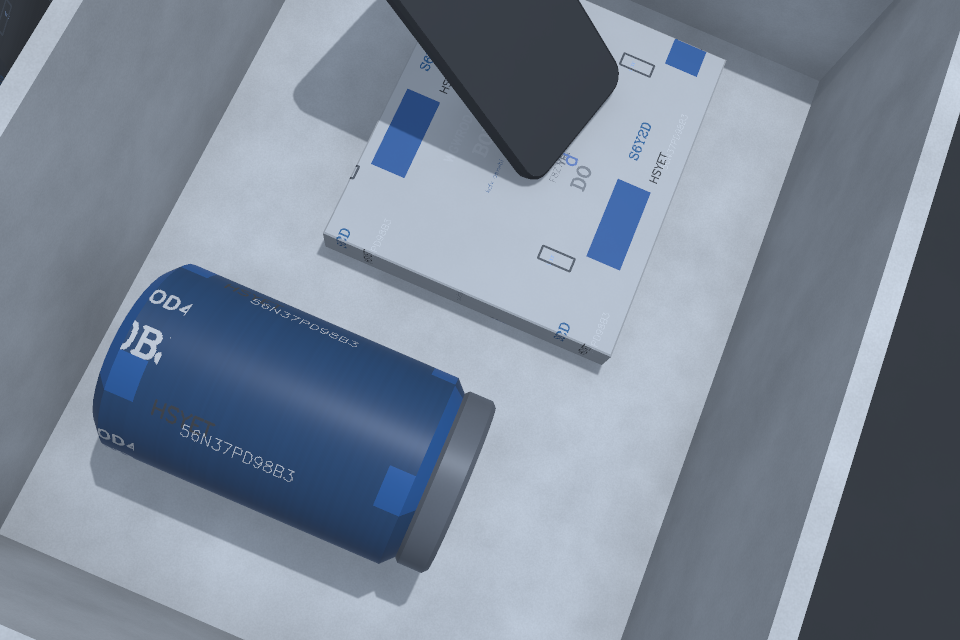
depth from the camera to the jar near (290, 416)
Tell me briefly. 0.374 m, roughly.
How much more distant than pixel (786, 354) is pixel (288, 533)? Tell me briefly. Something like 0.059 m.
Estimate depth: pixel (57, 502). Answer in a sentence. The camera is 0.440 m from pixel (57, 502).
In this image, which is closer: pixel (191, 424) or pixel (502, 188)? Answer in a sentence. It's pixel (191, 424).
